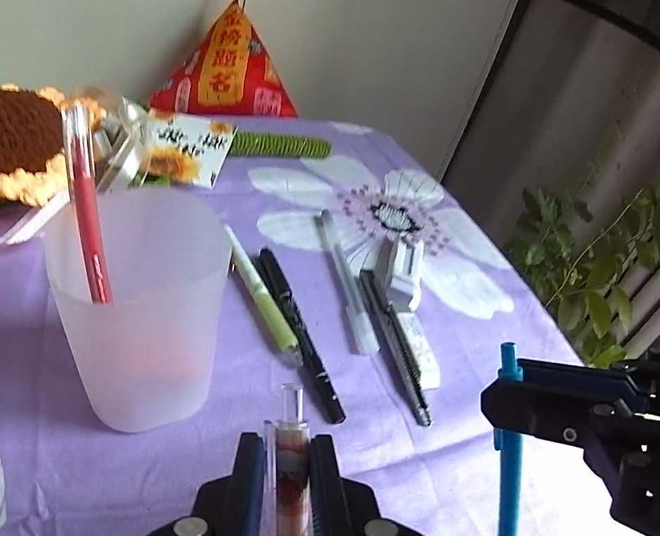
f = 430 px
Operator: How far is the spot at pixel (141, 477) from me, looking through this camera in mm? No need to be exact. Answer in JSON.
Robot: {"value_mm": 164}
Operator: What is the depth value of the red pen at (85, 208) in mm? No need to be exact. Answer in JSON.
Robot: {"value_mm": 151}
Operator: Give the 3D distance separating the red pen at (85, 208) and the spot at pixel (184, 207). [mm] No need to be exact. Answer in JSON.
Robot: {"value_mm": 43}
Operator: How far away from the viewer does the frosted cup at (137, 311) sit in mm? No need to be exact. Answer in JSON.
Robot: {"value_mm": 129}
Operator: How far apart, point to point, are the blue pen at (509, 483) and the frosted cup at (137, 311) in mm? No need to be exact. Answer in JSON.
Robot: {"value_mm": 154}
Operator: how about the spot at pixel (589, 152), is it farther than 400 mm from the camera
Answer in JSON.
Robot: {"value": true}
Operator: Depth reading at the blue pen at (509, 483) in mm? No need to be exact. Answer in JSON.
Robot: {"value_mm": 142}
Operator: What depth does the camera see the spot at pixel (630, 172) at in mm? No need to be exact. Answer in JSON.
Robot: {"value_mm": 618}
